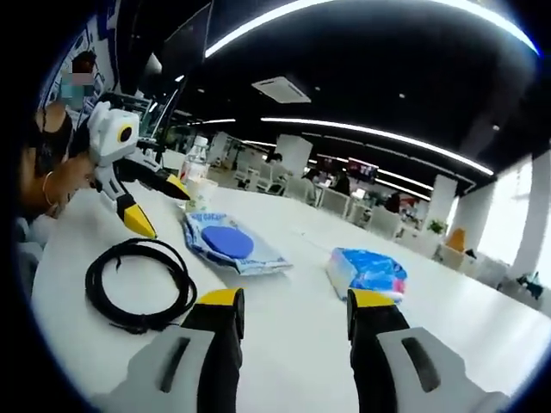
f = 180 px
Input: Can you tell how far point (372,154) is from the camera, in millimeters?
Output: 4108 millimeters
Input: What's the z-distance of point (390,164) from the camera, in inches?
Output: 158.2 inches
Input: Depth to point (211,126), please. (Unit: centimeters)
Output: 452.7 centimeters
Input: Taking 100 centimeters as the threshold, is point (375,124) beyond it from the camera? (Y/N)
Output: Y
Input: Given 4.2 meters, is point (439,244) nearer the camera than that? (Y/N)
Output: Y
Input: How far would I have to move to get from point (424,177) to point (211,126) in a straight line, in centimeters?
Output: 591.0 centimeters
